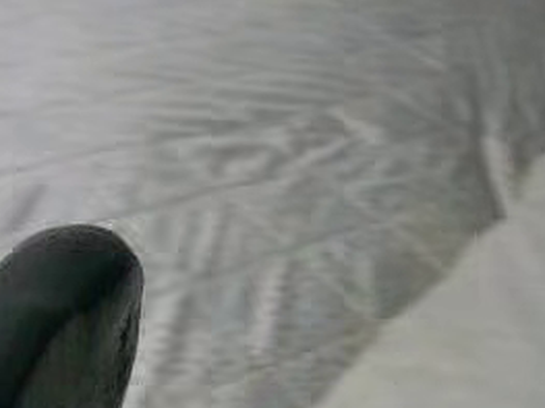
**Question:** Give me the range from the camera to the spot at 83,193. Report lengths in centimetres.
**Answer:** It's about 73.8 cm away.

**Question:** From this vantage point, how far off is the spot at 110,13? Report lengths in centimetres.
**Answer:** The depth is 103.6 cm.

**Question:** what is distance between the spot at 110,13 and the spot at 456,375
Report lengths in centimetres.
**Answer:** ~75.3 cm

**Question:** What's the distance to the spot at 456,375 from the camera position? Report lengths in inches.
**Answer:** It's roughly 16.2 in from the lens.

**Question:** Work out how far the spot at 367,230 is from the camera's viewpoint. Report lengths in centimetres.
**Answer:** I'd say 74.0 cm.

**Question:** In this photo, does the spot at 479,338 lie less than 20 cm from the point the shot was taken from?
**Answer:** No.

